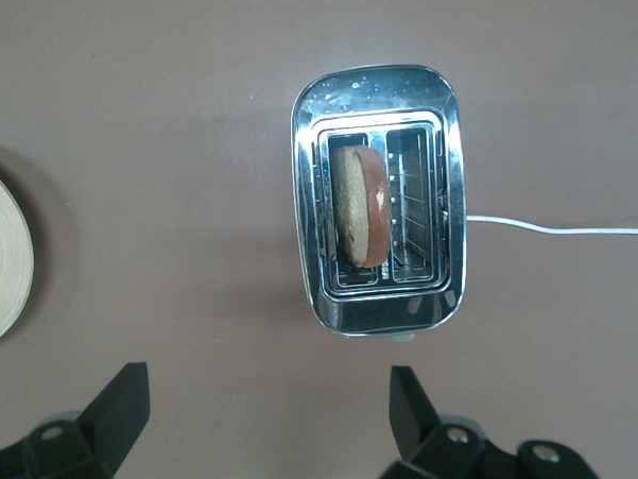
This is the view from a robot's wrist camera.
Query: How close are the fingertips to the toaster at pixel (x=396, y=109), distance-wise? I need it in cm.
Result: 26.9 cm away.
Query: Does the extended centerline of the gripper come within 4.5 cm of the bread at pixel (x=358, y=170)? True or false?
Result: False
Query: How far does the hand need to go straight ahead to be even with the bread at pixel (x=358, y=170)? I need it in cm.
Result: The bread at pixel (x=358, y=170): 18.2 cm.
